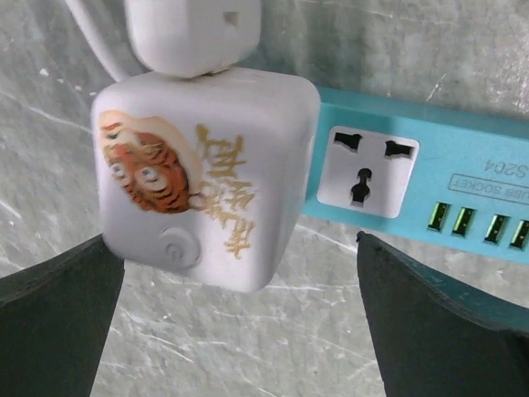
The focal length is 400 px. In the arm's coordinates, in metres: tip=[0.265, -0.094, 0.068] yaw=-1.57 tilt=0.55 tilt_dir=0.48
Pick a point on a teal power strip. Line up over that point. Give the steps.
Teal power strip: at (481, 185)
Going straight down, the gripper lands at: (240, 239)
Gap right in the image ≈ 0.085 m
Gap up in the image ≈ 0.021 m
Image right, in the arm's axes = (cos(yaw), sin(yaw)) = (cos(-1.57), sin(-1.57)) = (0.001, -1.000)
Image up, in the arm's axes = (-sin(yaw), cos(yaw)) = (1.000, 0.001)
Move = gap right × image right + gap up × image up = 0.085 × (0.001, -1.000) + 0.021 × (1.000, 0.001) = (0.021, -0.085) m
New position = tip + move = (0.265, -0.094) + (0.021, -0.085) = (0.286, -0.179) m
Distance to move = √(0.021² + (-0.085)²) = 0.088 m
Lined up before moving (within 0.02 m)? 0.088 ≥ 0.02, so no
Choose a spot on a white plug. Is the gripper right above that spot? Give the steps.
White plug: at (191, 8)
Going straight down, the gripper lands at: (240, 239)
Gap right in the image ≈ -0.003 m
Gap up in the image ≈ 0.079 m
Image right, in the arm's axes = (cos(yaw), sin(yaw)) = (cos(-1.57), sin(-1.57)) = (0.001, -1.000)
Image up, in the arm's axes = (-sin(yaw), cos(yaw)) = (1.000, 0.001)
Move = gap right × image right + gap up × image up = -0.003 × (0.001, -1.000) + 0.079 × (1.000, 0.001) = (0.079, 0.003) m
New position = tip + move = (0.265, -0.094) + (0.079, 0.003) = (0.344, -0.091) m
Distance to move = √(0.079² + 0.003²) = 0.079 m
Lined up (within 0.02 m)? 0.079 ≥ 0.02, so no
